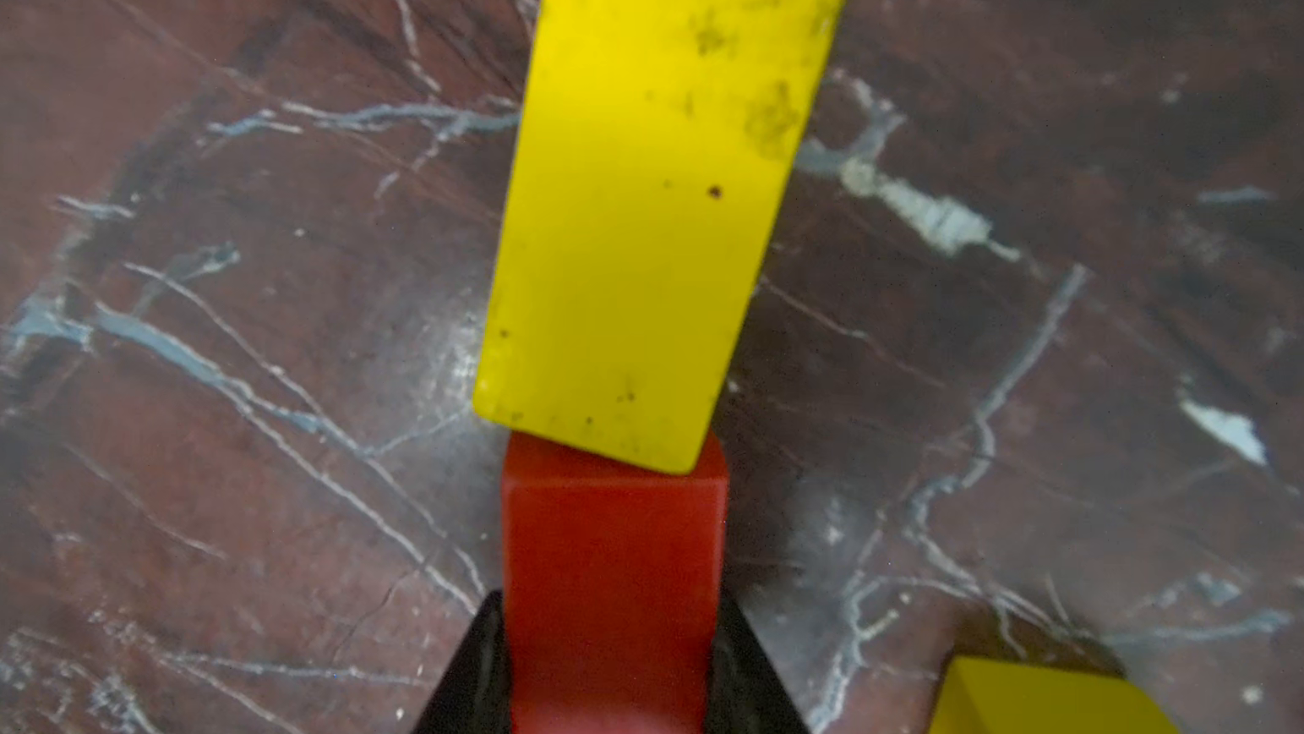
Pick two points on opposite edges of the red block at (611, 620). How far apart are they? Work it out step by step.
True size ≈ 2.9 cm
Edges: (504, 620), (717, 620)
Size in pixels = 717 − 504 = 213 px
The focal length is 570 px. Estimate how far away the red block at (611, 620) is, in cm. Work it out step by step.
Distance from the camera = focal length × true size ÷ size in pixels = 570 × 2.9 ÷ 213 = 7.8 cm
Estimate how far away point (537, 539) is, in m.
0.075
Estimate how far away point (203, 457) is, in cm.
9.8
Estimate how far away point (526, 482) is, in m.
0.073
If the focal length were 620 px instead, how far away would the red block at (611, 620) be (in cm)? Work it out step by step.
Distance from the camera = focal length × true size ÷ size in pixels = 620 × 2.9 ÷ 213 = 8.4 cm
